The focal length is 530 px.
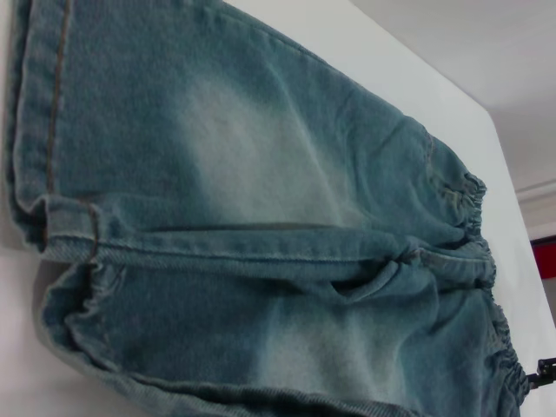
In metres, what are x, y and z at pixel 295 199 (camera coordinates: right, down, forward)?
(0.014, -0.007, 0.320)

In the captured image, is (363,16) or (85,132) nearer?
(85,132)

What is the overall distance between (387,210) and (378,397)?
6.37 inches

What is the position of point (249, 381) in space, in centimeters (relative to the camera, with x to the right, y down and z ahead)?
(-1.0, 7.8, 24.1)

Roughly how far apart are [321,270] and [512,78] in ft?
1.882

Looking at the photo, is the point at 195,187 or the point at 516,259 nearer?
the point at 195,187

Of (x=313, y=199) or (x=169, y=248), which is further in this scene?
(x=313, y=199)

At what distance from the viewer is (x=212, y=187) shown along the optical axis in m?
0.266

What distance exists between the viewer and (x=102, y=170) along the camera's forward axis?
22.1cm

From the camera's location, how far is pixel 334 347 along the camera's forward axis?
293 mm

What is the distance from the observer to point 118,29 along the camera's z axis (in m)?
0.251

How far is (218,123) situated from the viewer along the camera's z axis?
287 millimetres

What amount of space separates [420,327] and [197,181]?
0.623 feet

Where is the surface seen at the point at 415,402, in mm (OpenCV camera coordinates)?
(95, 128, 354)

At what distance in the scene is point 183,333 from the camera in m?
0.222

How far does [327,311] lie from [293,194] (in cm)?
7.2

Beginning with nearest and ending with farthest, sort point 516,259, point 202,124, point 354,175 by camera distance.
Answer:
point 202,124 → point 354,175 → point 516,259

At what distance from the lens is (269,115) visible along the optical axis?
325 mm

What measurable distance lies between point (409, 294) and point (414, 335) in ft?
0.145

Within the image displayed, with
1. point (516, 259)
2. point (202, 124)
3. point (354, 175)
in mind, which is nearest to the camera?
point (202, 124)

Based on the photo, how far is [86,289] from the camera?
0.187 metres

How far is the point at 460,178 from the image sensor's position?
1.764 ft

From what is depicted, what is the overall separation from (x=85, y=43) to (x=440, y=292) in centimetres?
31.7
